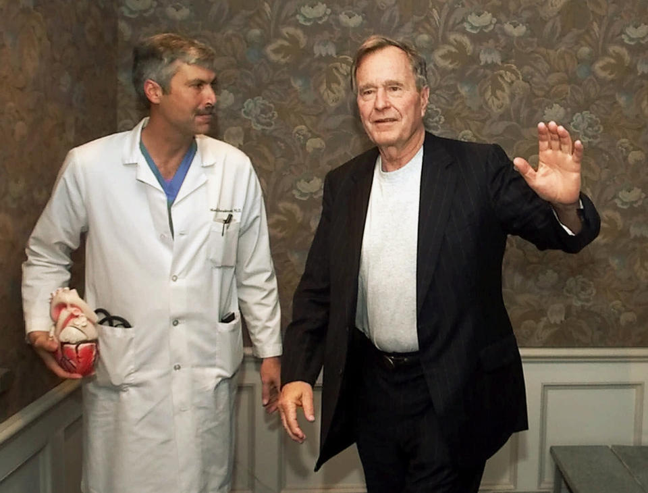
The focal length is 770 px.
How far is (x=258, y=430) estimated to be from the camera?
2.85 m

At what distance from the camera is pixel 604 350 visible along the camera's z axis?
2.82 m

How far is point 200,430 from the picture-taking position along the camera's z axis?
1949 millimetres

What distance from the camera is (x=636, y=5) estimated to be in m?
2.67

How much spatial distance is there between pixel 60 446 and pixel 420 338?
1.19 metres

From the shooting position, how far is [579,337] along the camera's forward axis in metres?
2.82

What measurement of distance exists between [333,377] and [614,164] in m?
1.43

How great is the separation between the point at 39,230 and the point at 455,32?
1544 mm

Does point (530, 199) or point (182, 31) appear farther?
point (182, 31)

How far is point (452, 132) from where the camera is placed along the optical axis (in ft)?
8.91

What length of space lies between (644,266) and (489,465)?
928mm

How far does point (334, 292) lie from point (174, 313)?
401 millimetres

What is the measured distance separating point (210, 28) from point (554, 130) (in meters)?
1.43

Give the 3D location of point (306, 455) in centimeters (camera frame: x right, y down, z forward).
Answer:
(-6, 77, 286)

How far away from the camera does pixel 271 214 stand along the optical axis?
9.05 ft

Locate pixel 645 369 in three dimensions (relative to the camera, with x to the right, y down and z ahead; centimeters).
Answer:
(118, 45, 284)

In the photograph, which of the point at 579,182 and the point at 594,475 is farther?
the point at 594,475

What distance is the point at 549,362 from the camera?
9.29ft

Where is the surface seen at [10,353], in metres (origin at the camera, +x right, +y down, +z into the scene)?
(-0.81, 0.28, 1.99)

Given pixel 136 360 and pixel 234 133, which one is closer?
pixel 136 360

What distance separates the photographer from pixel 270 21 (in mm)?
2658
